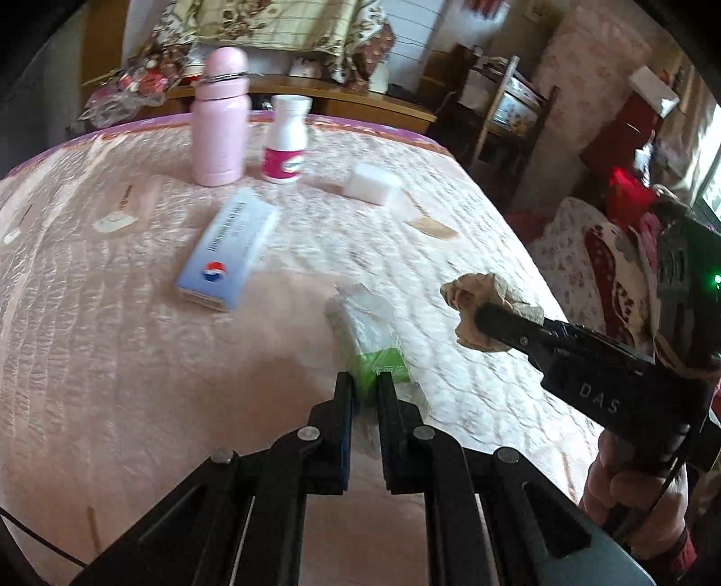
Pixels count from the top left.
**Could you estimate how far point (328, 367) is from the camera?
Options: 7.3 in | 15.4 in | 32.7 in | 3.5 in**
7.3 in

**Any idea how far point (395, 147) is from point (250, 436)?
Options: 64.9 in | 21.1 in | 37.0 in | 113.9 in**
21.1 in

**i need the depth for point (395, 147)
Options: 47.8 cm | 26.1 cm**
47.8 cm

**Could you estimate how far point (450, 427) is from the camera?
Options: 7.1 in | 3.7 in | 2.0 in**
7.1 in

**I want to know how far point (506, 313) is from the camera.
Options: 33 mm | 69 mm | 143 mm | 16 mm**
143 mm

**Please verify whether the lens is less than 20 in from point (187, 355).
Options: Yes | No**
Yes

